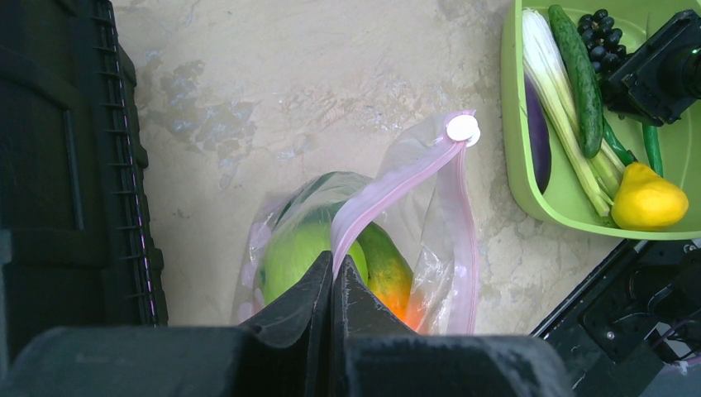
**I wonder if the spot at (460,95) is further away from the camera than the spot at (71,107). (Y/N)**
Y

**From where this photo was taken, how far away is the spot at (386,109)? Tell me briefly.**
That's 18.4 inches.

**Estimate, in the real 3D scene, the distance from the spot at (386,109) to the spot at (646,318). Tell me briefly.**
I'd say 16.5 inches.

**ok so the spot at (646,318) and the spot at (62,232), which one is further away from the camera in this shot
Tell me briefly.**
The spot at (646,318), I'd say.

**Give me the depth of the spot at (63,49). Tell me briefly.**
That's 11.2 inches.

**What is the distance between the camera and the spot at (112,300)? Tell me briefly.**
Its depth is about 10.5 inches.

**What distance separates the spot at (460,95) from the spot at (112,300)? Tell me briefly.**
Somewhere around 17.7 inches.

